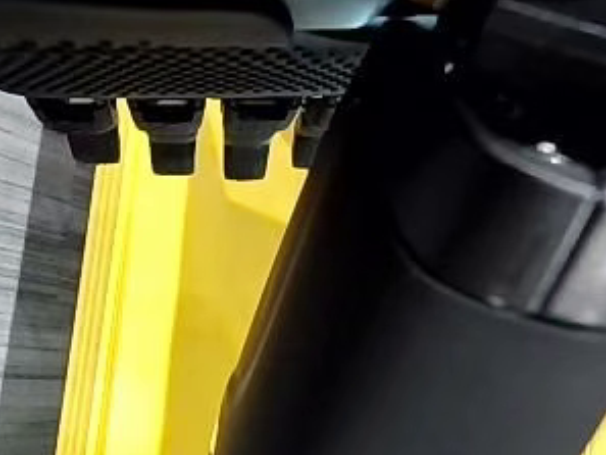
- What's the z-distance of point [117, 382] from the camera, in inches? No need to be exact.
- 22 inches
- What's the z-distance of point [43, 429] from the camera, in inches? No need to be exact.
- 28 inches
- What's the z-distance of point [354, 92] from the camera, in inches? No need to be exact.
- 3 inches
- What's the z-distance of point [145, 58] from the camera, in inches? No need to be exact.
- 3 inches
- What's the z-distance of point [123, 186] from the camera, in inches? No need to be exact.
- 23 inches
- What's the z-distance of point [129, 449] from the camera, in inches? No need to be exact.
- 23 inches
